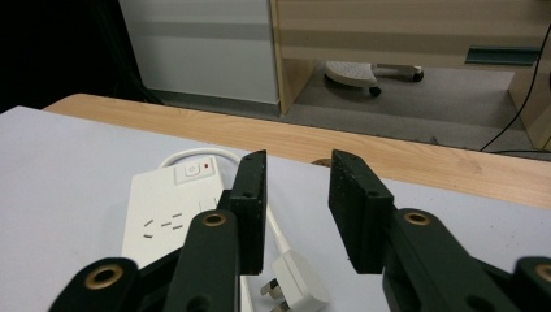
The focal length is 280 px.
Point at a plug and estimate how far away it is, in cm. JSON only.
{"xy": [295, 285], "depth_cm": 17.1}
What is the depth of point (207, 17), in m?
1.368
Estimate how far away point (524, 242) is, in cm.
21.4
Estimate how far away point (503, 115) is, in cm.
139.9
